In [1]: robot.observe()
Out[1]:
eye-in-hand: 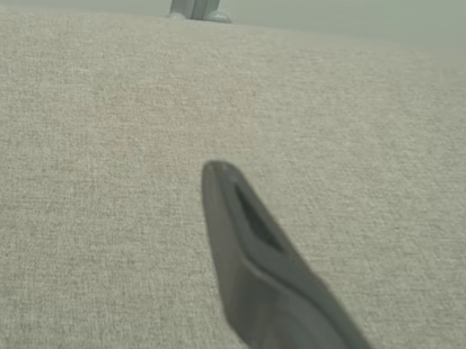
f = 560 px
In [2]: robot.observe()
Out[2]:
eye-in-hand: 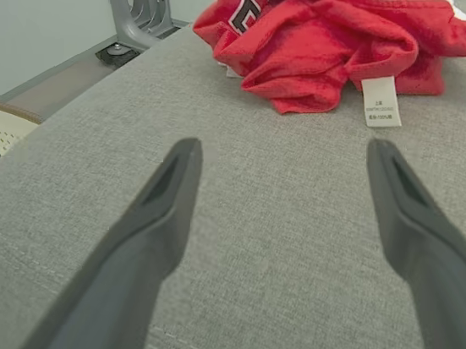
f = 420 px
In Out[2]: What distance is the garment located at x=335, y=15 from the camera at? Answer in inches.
10.4
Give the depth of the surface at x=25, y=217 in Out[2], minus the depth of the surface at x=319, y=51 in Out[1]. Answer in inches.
-8.0
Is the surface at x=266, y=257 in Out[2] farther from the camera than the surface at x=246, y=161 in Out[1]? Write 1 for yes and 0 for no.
0
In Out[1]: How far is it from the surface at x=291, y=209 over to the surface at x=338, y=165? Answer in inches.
1.9
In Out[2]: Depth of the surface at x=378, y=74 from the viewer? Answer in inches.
9.6
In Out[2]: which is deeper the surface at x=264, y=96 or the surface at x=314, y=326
surface at x=264, y=96
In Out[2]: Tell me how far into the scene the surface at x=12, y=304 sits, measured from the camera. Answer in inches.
9.0
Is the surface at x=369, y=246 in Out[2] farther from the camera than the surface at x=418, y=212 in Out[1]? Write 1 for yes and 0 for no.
0
